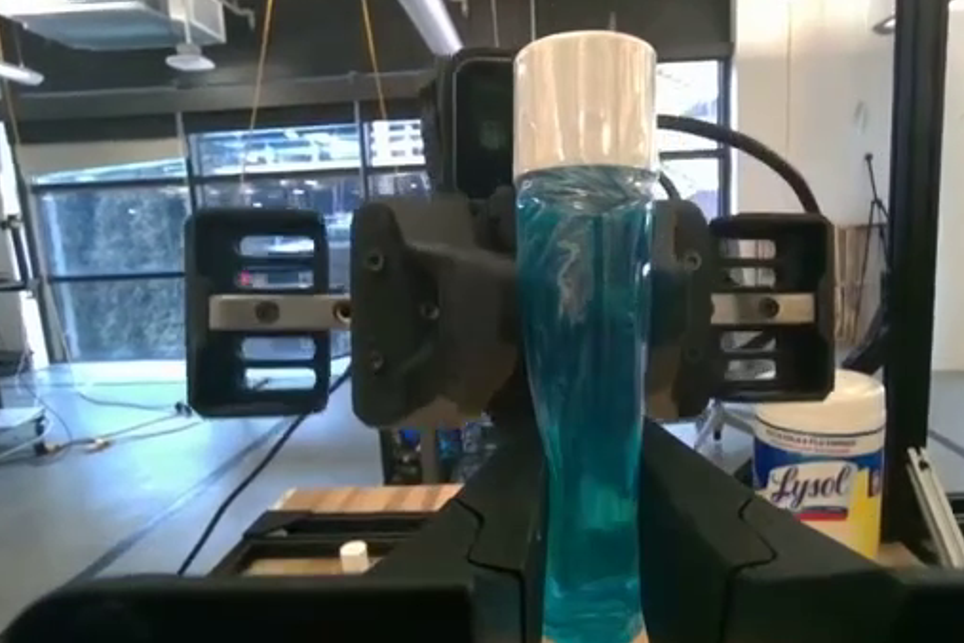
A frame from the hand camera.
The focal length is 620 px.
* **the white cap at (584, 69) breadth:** 21 millimeters
